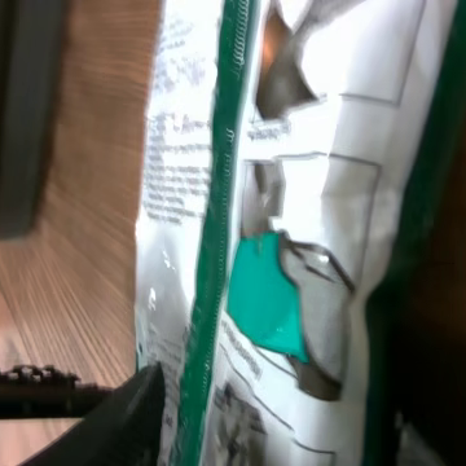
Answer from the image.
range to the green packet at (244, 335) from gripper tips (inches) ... 0.6
